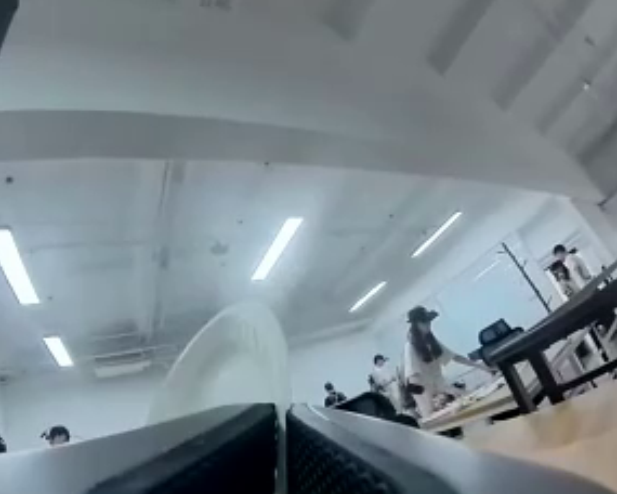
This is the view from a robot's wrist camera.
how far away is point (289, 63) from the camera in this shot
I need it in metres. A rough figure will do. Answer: About 1.91 metres from the camera.
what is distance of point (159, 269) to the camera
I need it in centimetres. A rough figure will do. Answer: Maybe 444 centimetres.
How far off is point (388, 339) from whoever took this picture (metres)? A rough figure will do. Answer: Its depth is about 7.44 metres.
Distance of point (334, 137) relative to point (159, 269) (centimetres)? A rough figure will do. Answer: I'd say 375 centimetres.
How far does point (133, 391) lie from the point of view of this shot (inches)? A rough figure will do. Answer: 221 inches, roughly.
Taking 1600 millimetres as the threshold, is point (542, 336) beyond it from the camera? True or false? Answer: false
